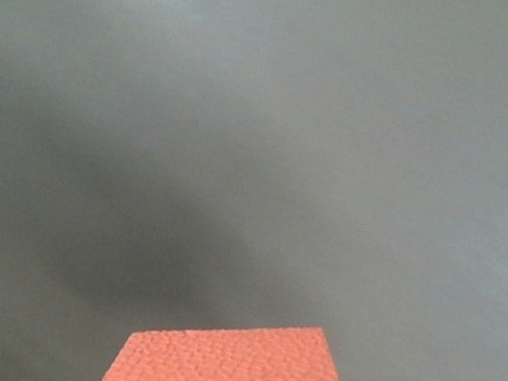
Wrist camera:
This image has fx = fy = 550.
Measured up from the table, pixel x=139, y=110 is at zero inches.
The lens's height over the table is twelve inches.
